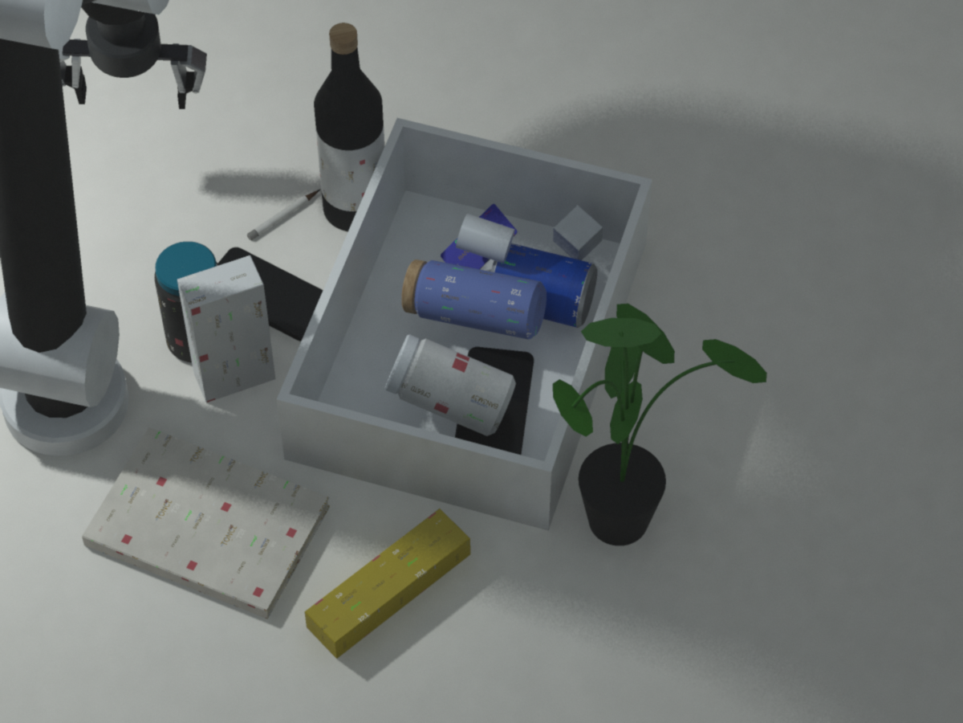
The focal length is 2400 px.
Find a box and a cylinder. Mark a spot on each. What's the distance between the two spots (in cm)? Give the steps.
Box: pixel (227, 328), depth ≈ 256.4 cm
Cylinder: pixel (485, 238), depth ≈ 264.3 cm
Offset across the image ≈ 29.2 cm
Depth offset = 264.3 - 256.4 = 7.9 cm
Total distance = sqrt(offset across the image^2 + depth offset^2) = sqrt(29.2^2 + 7.9^2) = 30.2 cm
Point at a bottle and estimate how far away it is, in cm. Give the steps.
Position in the image: (347, 129)
Edge pixels: (316, 128), (383, 124)
Apparent size = sqrt((383 - 316)^2 + (128 - 124)^2) = 67 px
True size ≈ 7.4 cm
Depth = focal length * true size / apparent size = 2400 * 7.4 / 67 = 265.1 cm
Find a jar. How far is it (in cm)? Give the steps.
Position in the image: (474, 298)
Edge pixels: (403, 284), (544, 312)
Apparent size = sqrt((544 - 403)^2 + (312 - 284)^2) = 144 px
True size ≈ 15.9 cm
Depth = focal length * true size / apparent size = 2400 * 15.9 / 144 = 265.0 cm
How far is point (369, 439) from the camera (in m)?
2.528
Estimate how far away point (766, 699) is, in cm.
245.9
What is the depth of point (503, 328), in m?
2.624
